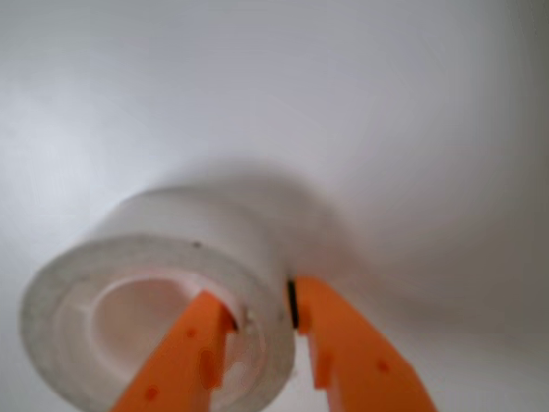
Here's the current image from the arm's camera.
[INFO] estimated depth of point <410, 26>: 11.2 cm
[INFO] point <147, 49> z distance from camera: 11.5 cm
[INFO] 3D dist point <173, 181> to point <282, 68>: 6.0 cm
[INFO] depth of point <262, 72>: 11.6 cm
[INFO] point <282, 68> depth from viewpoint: 11.6 cm
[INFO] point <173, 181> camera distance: 12.6 cm
